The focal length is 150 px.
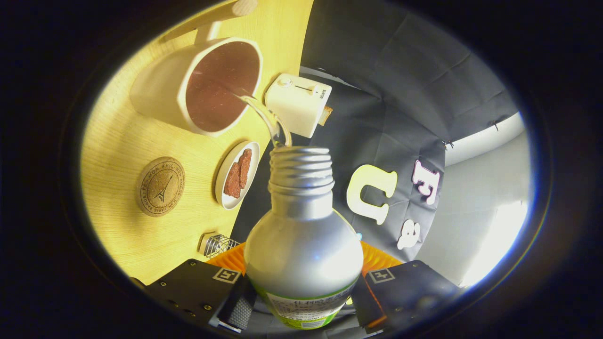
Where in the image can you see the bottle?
(304,244)

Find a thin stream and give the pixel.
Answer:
[264,113]

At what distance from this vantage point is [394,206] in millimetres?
808

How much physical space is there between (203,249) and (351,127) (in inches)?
34.75

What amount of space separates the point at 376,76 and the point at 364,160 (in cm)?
61.6

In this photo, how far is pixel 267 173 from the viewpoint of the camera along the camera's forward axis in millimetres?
679

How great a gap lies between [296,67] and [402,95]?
0.75 metres

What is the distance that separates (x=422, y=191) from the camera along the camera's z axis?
877 millimetres

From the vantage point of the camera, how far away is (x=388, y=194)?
0.80 metres

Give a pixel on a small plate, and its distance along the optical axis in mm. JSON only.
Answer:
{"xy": [237, 174], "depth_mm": 362}

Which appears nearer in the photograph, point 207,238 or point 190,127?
point 190,127

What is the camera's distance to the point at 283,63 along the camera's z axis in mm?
332

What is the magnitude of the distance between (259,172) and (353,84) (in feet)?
2.87

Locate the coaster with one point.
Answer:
[160,186]

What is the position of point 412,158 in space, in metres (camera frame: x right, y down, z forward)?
(0.737, -0.137, 0.872)

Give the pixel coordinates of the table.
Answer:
(118, 141)

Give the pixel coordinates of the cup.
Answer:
[207, 84]

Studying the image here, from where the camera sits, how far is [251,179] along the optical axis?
1.541 ft

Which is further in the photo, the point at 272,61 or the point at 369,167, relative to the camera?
the point at 369,167

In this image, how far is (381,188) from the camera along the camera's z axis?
0.79 metres

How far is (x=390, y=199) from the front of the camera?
0.80 m

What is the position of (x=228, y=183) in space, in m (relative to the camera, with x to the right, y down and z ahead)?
(-0.174, 0.020, 0.322)

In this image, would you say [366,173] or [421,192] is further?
[421,192]
